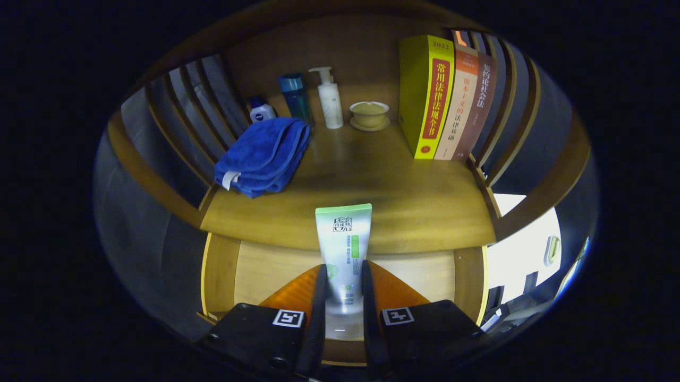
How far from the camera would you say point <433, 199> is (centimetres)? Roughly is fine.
25
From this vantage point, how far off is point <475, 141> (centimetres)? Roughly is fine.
24
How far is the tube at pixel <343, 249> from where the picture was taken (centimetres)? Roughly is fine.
12
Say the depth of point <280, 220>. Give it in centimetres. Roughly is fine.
26
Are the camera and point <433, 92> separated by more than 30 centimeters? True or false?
False.
